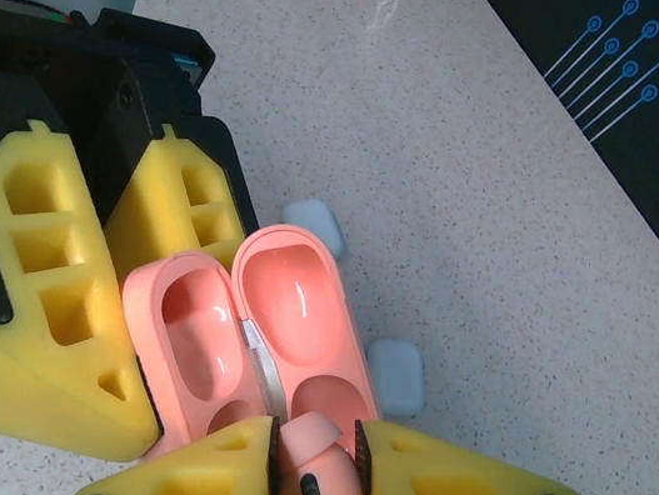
1. What is the depth value of point column 565, row 323, in centimetres?
About 48.3 cm
2. What is the depth value of point column 638, row 8, in centimetres?
About 56.5 cm
3. What is the depth value of point column 176, row 306, in centimetres?
About 9.8 cm
4. What is the depth value of point column 249, row 123, in centimetres?
About 47.4 cm
5. What is the depth value of point column 189, row 74, in centimetres?
About 14.2 cm
6. What is the depth value of point column 303, row 463, in centimetres?
About 7.8 cm
7. In this picture, how far from the camera is point column 525, row 186, in centimetres?
About 55.9 cm
